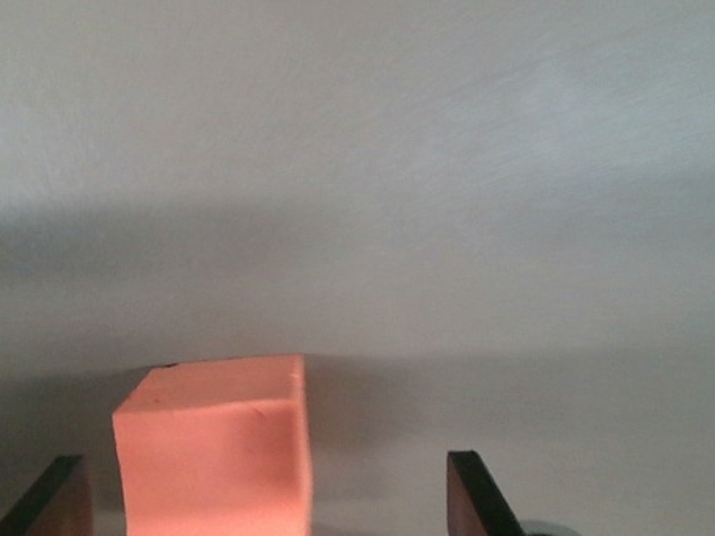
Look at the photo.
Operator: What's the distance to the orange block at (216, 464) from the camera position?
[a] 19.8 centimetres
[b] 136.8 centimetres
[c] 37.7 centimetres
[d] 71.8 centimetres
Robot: a
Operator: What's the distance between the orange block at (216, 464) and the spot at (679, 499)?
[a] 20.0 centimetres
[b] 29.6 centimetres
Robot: a
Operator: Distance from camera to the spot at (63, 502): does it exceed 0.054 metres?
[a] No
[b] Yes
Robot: b
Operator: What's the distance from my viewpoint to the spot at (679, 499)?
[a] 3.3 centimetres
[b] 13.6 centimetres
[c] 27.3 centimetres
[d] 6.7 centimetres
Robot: c
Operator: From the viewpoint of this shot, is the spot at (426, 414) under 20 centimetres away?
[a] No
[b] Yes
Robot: a
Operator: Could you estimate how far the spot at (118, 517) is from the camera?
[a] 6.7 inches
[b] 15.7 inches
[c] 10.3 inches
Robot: c
